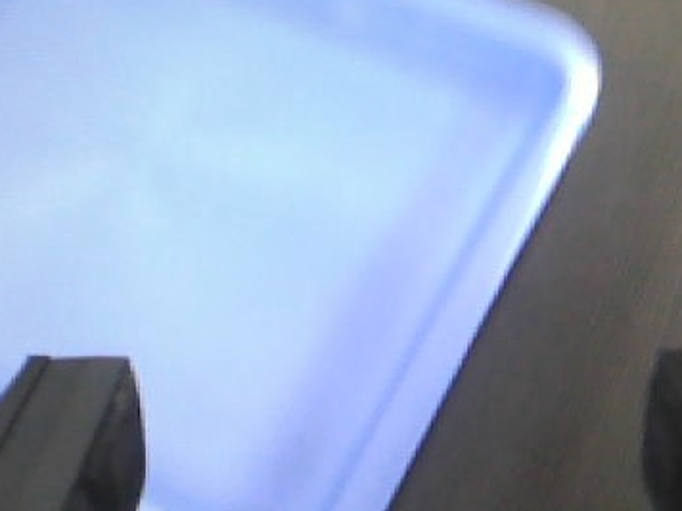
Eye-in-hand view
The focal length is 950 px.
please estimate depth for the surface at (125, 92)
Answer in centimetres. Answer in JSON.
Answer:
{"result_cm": 45.3}
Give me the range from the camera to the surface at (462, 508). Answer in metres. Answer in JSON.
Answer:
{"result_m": 0.349}
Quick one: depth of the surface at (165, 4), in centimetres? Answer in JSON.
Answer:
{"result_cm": 47.4}
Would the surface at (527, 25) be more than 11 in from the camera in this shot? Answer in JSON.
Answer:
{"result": true}
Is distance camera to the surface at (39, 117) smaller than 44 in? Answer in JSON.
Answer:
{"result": true}
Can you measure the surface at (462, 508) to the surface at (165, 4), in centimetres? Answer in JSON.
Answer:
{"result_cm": 28.3}
